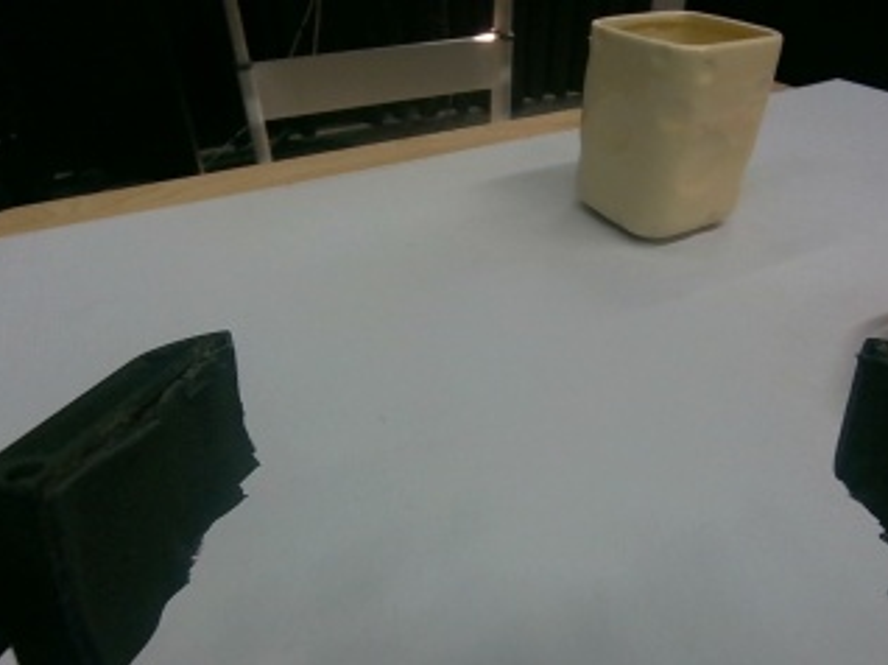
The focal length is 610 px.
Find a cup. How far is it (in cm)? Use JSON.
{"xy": [682, 65], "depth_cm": 29.9}
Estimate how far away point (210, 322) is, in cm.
29.8
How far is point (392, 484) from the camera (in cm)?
22.3
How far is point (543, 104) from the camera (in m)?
2.42
